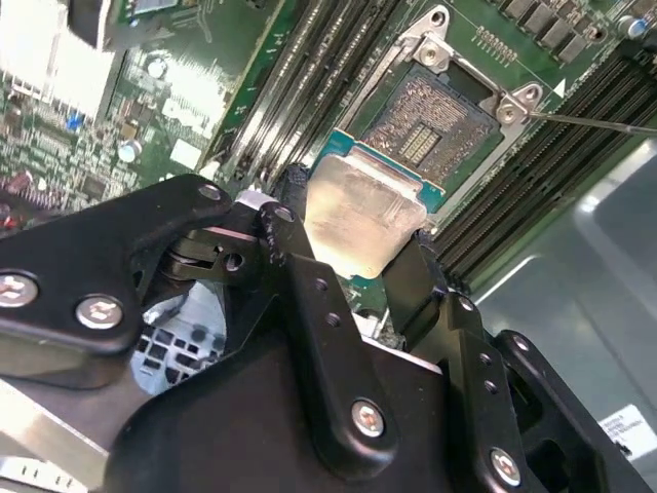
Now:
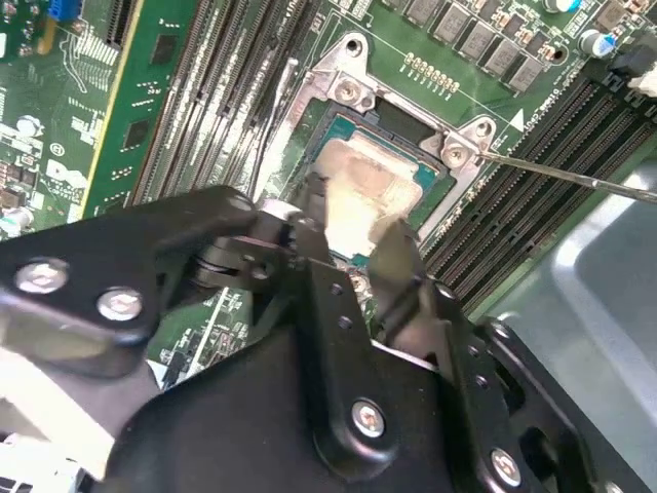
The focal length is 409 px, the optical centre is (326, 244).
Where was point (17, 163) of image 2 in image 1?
[139, 101]
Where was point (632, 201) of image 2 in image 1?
[645, 162]
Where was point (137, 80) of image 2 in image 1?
[276, 31]
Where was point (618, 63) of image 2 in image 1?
[647, 43]
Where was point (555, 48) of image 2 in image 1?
[597, 29]
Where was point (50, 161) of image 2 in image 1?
[168, 100]
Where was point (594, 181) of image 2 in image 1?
[628, 127]
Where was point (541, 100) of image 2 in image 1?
[581, 71]
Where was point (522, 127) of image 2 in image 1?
[562, 94]
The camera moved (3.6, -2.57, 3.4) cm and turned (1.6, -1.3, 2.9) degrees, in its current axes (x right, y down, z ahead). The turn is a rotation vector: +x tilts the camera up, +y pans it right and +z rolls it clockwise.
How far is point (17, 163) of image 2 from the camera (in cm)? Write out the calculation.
In image 1: (139, 101)
Lens distortion: small
Corrected for the turn = (139, 101) rotated by (-1.6, 1.3, -2.9) degrees = (145, 124)
Shift in x = 145 − 17 = 128 px
Pixels from centre = 145 − 326 = -181 px
Depth = (focal length × move right − pixels from centre × move ahead) / shift = (409 × 3.6 − (-181) × 3.4) / 128 = (1472.4 − (-615.4)) / 128 = 2087.8 / 128 = 16.3 cm
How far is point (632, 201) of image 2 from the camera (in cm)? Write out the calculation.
In image 1: (645, 162)
Lens distortion: small
Corrected for the turn = (645, 162) rotated by (-1.6, 1.3, -2.9) degrees = (654, 156)
Shift in y = 156 − 201 = -45 px
Pixels from centre = 156 − 244 = -88 px
Depth = (focal length × move down − pixels from centre × move ahead) / shift = (409 × (-2.57) − (-88) × 3.4) / (-45) = (-1051.13 − (-299.2)) / (-45) = -751.93 / (-45) = 16.7 cm
